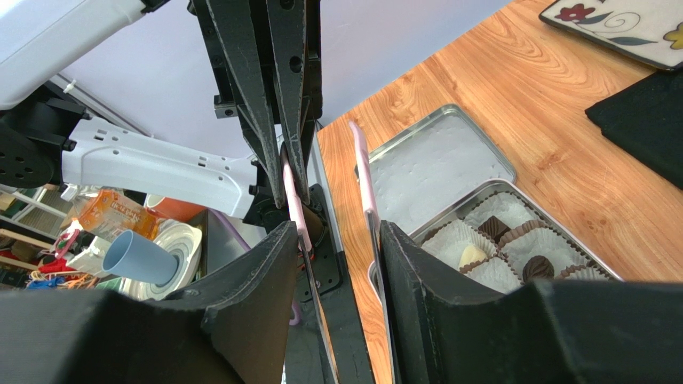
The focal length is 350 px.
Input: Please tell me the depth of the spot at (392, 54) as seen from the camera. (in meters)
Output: Roughly 0.640 m
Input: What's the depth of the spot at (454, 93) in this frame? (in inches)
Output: Roughly 21.4 in
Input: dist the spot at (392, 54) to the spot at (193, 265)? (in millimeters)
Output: Roughly 535 mm
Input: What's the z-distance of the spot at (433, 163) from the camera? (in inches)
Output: Roughly 19.2 in
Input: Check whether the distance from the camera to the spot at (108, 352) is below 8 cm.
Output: Yes
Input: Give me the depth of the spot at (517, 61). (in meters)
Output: Roughly 0.505 m
